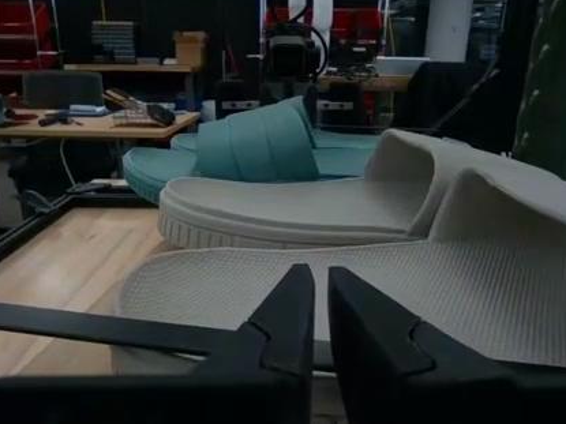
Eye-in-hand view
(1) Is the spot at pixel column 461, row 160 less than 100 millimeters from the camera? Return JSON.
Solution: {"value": false}
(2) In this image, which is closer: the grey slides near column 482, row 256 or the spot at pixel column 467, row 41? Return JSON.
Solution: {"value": "grey slides near column 482, row 256"}
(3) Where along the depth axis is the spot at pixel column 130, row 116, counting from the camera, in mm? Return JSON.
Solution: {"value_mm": 2371}
